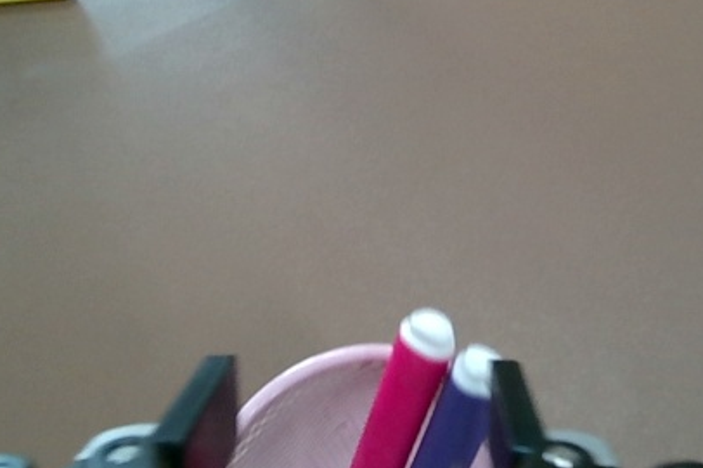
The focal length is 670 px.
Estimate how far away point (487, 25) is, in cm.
43.3
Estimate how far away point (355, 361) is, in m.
0.199
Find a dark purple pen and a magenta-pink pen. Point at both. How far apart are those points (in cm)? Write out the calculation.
Dark purple pen: pixel (435, 458), depth ≈ 17.0 cm
Magenta-pink pen: pixel (385, 442), depth ≈ 17.4 cm
Offset across the image ≈ 1.3 cm
Depth offset = 17.4 - 17.0 = 0.4 cm
Straight-line distance = √(offset across the image² + depth offset²) = √(1.3² + 0.4²) = 1.4 cm
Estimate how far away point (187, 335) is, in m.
0.311
